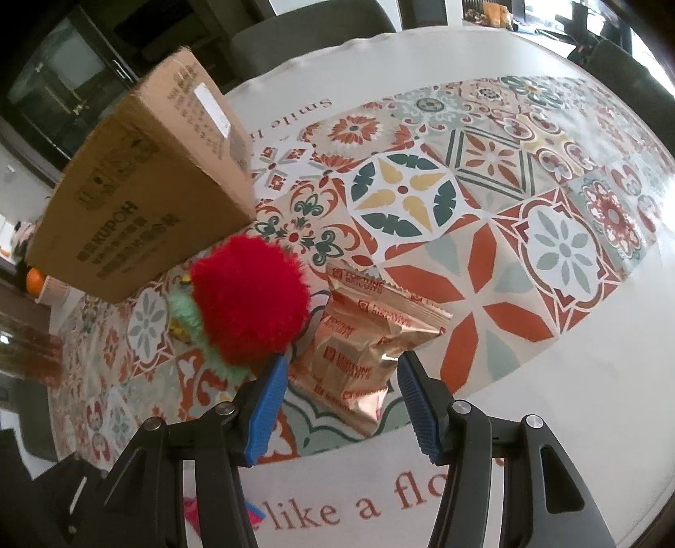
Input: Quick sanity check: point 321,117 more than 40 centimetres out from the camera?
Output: no
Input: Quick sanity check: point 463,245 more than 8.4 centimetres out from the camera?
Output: yes
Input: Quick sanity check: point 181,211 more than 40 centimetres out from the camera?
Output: no
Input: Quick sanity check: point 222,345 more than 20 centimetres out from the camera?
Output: no
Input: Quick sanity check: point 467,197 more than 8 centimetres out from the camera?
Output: yes
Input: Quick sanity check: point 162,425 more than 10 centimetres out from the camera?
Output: no
